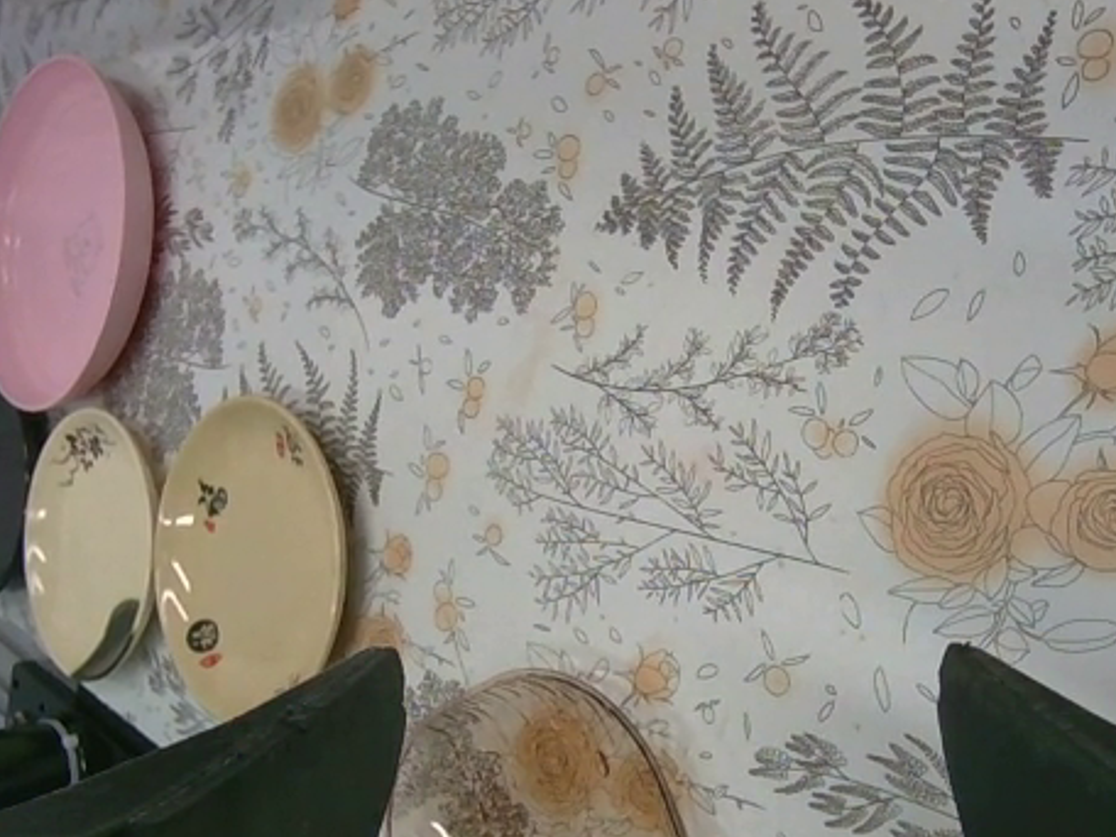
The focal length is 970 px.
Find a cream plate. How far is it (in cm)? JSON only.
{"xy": [94, 490], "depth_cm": 55.0}
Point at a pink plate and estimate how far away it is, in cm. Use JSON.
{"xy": [59, 241], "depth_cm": 57.6}
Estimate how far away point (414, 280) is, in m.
0.398
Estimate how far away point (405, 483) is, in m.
0.400
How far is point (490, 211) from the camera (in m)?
0.372
